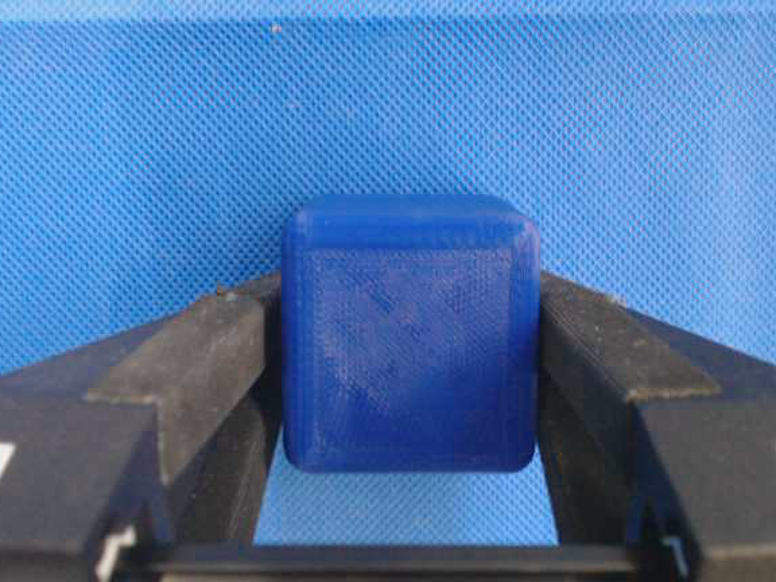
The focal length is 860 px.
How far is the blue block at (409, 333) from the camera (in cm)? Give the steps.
True size ≈ 3.8 cm
Endpoints: (283, 333), (536, 333)
Size in pixels = 536 − 283 = 253 px
Distance = focal length × true size / size in pixels = 860 × 3.8 / 253 = 12.9 cm
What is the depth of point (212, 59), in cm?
16.4
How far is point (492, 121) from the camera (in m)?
0.167
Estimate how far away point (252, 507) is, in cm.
13.1
